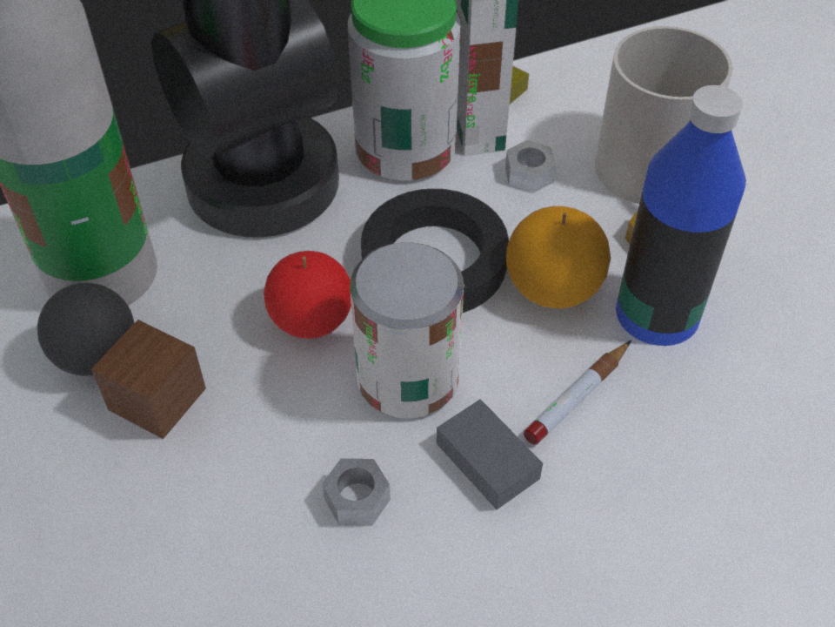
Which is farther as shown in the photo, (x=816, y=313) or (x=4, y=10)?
(x=816, y=313)

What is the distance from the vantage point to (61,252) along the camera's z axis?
74.0 centimetres

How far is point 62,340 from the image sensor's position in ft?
2.335

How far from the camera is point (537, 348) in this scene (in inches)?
30.49

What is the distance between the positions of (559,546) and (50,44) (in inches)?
17.46

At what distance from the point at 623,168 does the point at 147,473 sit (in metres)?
0.444

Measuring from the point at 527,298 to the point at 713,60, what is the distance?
25.1 centimetres

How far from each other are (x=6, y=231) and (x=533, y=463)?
47.5cm

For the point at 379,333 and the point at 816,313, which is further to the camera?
the point at 816,313

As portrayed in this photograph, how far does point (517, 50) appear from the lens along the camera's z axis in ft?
6.484

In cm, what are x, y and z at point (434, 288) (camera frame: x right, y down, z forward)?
(1.1, -1.6, 66.7)

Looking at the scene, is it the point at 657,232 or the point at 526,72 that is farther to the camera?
the point at 526,72

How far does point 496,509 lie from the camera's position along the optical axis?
689mm

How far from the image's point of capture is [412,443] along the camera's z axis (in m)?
0.722

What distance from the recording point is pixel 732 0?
3.459 feet

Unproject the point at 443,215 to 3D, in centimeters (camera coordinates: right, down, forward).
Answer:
(2.1, -7.9, 84.3)

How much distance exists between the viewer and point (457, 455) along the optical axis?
2.292 feet

